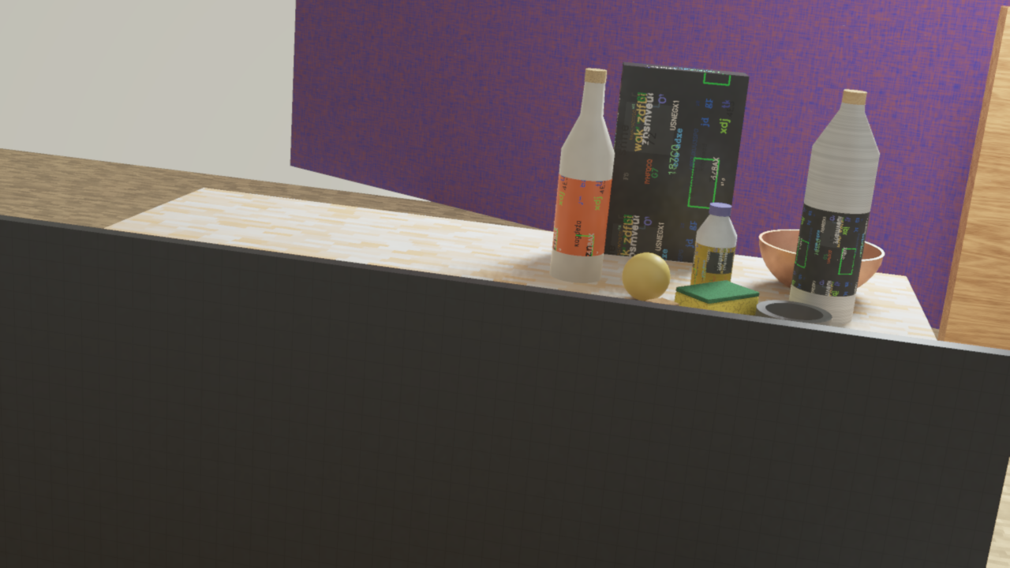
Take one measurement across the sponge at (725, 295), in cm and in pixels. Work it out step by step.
Physical size ≈ 11.3 cm
Endpoints: (675, 289), (757, 300)
Size in the image = √((757 − 675)² + (300 − 289)²) = 83 px
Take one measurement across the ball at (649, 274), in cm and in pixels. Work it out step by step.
Physical size ≈ 6.5 cm
Endpoints: (622, 282), (669, 270)
Size in the image = √((669 − 622)² + (282 − 270)²) = 49 px
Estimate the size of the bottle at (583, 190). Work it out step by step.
Physical size ≈ 30.3 cm
Endpoints: (574, 281), (596, 69)
Size in the image = √((596 − 574)² + (281 − 69)²) = 213 px
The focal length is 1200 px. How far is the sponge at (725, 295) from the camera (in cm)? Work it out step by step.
Depth = focal length × physical size ÷ size in the image = 1200 × 11.3 ÷ 83 = 163.4 cm
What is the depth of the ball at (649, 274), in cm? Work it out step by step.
Depth = focal length × physical size ÷ size in the image = 1200 × 6.5 ÷ 49 = 159.2 cm
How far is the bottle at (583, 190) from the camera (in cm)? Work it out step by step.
Depth = focal length × physical size ÷ size in the image = 1200 × 30.3 ÷ 213 = 170.7 cm
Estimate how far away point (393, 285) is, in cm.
128.9
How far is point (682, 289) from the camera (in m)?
1.60
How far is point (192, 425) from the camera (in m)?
1.38
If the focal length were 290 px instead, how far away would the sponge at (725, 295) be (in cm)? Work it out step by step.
Depth = focal length × physical size ÷ size in the image = 290 × 11.3 ÷ 83 = 39.5 cm
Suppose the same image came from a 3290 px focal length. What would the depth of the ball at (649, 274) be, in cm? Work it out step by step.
Depth = focal length × physical size ÷ size in the image = 3290 × 6.5 ÷ 49 = 436.4 cm
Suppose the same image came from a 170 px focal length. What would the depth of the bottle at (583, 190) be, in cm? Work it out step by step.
Depth = focal length × physical size ÷ size in the image = 170 × 30.3 ÷ 213 = 24.2 cm
